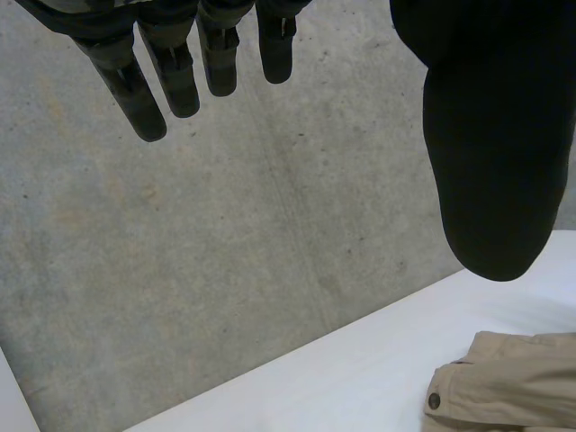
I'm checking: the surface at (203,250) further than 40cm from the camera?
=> yes
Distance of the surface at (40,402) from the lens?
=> approximately 63.0cm
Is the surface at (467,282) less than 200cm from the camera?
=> yes
